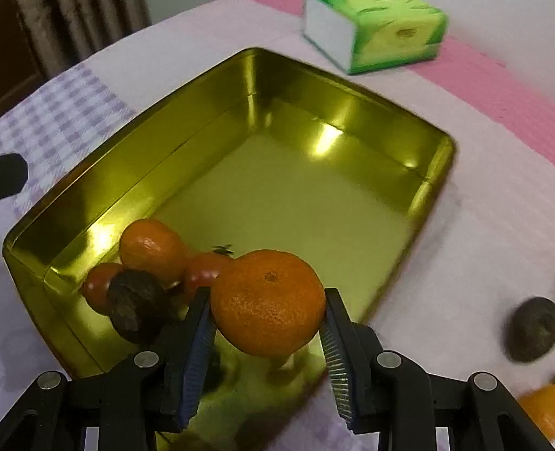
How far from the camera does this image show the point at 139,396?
63 millimetres

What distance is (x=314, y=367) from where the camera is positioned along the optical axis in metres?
0.163

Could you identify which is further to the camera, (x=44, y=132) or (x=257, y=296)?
(x=44, y=132)

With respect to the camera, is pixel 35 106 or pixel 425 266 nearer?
pixel 425 266

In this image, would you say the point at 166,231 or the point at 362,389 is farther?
the point at 166,231

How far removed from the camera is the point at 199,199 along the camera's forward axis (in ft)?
0.705

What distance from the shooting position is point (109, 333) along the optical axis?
168mm

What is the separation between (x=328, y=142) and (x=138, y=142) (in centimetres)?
13.6

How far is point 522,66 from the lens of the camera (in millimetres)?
307

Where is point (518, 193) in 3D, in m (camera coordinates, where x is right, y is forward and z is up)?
(0.200, 0.222, 0.024)

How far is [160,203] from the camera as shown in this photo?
0.213 meters

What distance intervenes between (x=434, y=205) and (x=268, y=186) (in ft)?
0.354

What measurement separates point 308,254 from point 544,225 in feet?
0.654

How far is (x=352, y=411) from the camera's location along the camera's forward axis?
68 mm

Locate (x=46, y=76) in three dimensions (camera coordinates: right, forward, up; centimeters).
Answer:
(-74.9, 80.8, 47.8)

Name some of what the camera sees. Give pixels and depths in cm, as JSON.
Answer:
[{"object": "dark brown fruit", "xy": [135, 303], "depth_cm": 13.8}, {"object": "gold tin", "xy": [319, 196], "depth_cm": 21.7}, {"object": "green tissue box", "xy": [372, 28], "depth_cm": 25.4}]

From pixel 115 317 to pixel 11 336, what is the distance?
10.9cm

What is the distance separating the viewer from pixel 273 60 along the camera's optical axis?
9.14 inches
